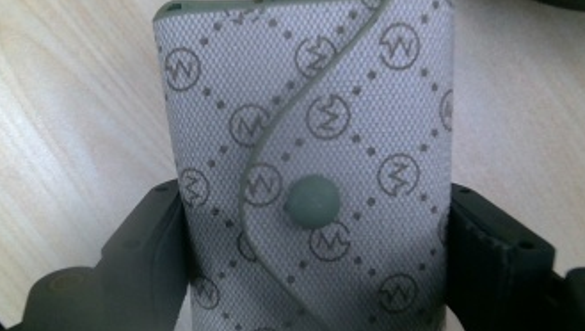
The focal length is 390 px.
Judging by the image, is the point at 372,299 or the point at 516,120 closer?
the point at 372,299

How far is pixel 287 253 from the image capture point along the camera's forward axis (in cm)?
7.7

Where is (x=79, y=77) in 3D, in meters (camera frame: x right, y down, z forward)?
(-0.065, -0.027, 0.116)

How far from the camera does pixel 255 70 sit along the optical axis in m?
0.072

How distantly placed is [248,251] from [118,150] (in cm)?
6.5

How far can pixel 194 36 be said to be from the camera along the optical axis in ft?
0.233

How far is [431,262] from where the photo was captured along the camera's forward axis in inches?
3.15

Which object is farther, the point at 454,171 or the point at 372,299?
the point at 454,171

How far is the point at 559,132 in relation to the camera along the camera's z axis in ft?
0.387

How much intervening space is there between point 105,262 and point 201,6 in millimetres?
49

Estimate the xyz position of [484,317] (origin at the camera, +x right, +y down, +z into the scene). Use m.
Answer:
(0.036, 0.028, 0.073)

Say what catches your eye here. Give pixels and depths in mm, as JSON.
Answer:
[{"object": "grey monogram key pouch", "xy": [315, 146], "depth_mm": 73}]

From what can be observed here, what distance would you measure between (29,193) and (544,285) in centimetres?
14.1

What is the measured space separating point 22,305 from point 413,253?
134 mm

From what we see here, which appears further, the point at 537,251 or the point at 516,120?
the point at 516,120

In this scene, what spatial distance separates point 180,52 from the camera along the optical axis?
0.236ft

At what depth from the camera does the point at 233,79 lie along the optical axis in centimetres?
7.2

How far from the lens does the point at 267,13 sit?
0.070 m
